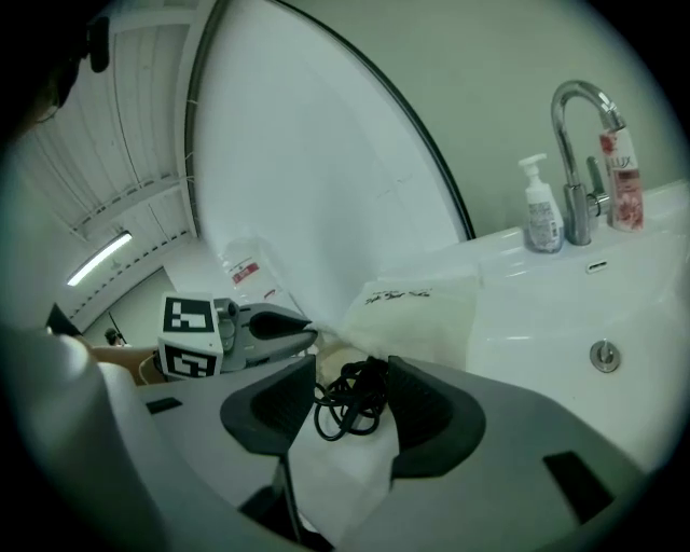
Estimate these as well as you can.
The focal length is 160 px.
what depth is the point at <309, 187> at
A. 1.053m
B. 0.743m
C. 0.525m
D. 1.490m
C.
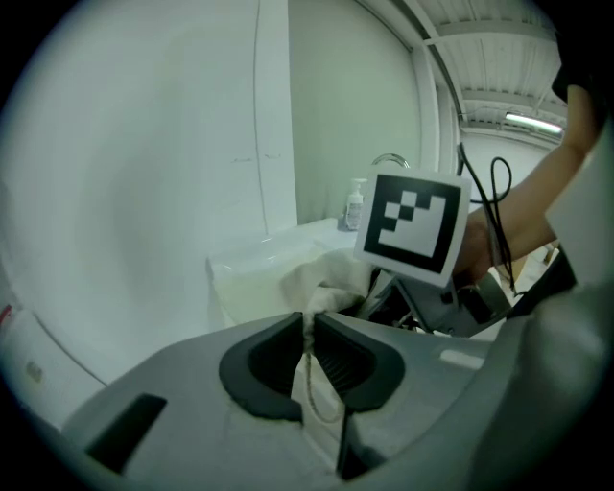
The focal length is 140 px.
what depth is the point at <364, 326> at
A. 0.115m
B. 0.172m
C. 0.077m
C.
